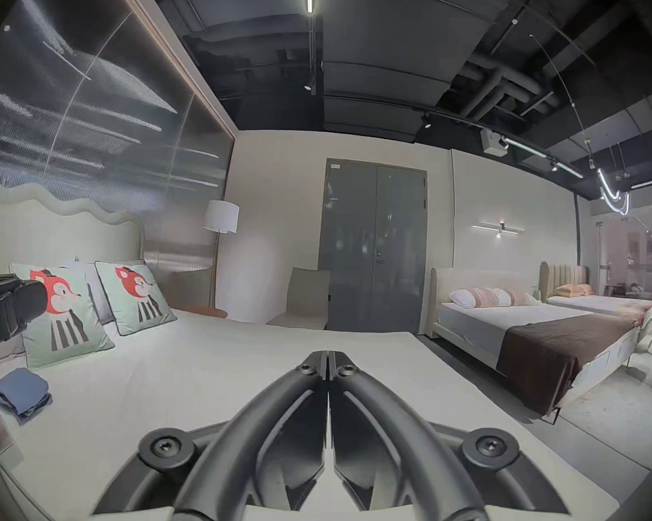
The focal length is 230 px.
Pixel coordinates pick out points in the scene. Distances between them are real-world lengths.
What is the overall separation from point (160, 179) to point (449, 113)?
314.8 cm

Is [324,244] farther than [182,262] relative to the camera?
Yes

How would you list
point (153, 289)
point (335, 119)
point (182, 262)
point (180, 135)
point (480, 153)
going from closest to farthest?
point (153, 289) < point (180, 135) < point (182, 262) < point (335, 119) < point (480, 153)

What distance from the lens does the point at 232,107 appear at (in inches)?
118.26

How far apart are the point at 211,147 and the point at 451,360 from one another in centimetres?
365.1

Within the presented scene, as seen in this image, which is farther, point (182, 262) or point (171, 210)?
point (182, 262)

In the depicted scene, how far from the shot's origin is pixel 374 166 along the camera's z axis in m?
2.971

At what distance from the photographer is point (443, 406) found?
0.562m

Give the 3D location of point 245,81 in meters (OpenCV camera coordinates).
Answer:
(-1.355, -2.923, 2.903)

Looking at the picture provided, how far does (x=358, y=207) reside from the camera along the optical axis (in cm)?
296.8

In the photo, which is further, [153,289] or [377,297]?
[377,297]

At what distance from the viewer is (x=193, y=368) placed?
0.687 m

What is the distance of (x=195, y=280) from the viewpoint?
2.377 m

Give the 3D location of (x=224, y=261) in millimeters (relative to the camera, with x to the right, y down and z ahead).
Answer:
(-1337, 22, 2867)

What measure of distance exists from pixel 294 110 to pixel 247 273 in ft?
8.104

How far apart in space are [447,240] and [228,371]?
311.3 cm

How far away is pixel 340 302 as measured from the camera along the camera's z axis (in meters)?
2.950

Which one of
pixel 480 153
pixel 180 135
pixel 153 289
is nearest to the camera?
pixel 153 289

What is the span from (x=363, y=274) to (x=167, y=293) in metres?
2.275

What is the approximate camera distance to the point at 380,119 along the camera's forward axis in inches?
101.30

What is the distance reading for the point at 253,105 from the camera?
299.1 centimetres

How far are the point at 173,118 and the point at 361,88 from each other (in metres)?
1.927

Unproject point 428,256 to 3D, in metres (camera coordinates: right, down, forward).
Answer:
(1.398, -0.049, 2.965)
